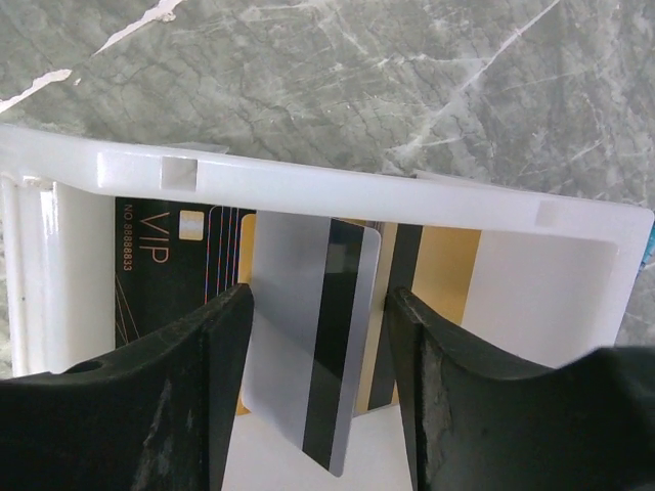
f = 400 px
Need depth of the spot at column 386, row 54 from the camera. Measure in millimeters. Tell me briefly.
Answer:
160 millimeters.
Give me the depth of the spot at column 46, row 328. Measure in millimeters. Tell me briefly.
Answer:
Looks like 119 millimeters.
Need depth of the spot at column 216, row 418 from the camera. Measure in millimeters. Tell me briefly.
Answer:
106 millimeters from the camera.
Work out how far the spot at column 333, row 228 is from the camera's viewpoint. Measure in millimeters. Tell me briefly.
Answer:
I'd say 125 millimeters.
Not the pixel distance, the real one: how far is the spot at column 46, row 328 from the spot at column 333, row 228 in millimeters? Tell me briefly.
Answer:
That's roughly 91 millimeters.
